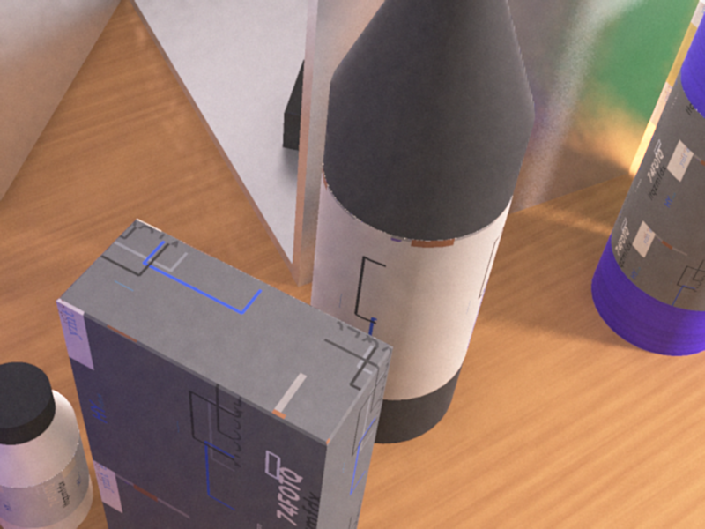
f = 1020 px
<question>Where along the depth axis is the surface at [211, 73], counting from the camera?
a. 35.3 cm
b. 64.0 cm
c. 19.4 cm</question>
<answer>b</answer>
<question>Any idea how far the surface at [587, 196] is from the surface at [55, 483]?
a. 35.3 cm
b. 18.4 cm</question>
<answer>a</answer>
<question>Along the viewing direction, how far away is the surface at [614, 152]?
a. 105.5 cm
b. 34.1 cm
c. 60.0 cm</question>
<answer>c</answer>
